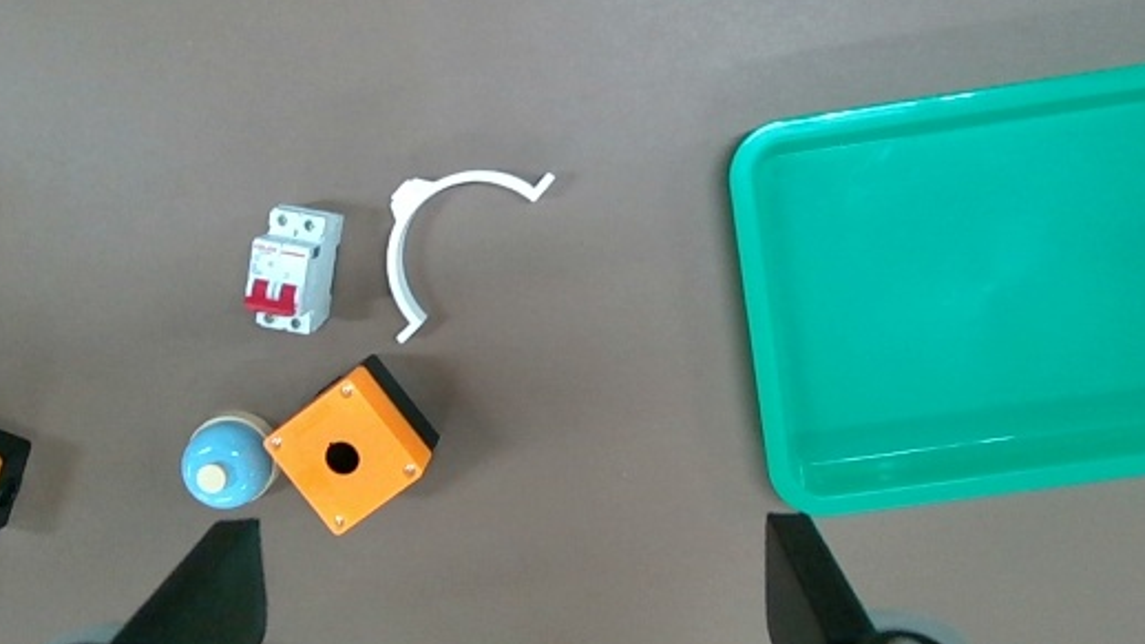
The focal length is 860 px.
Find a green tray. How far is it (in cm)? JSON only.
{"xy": [1011, 284], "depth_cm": 56.7}
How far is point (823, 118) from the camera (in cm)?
54.5
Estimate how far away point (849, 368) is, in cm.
57.9
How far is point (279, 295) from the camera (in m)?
0.528
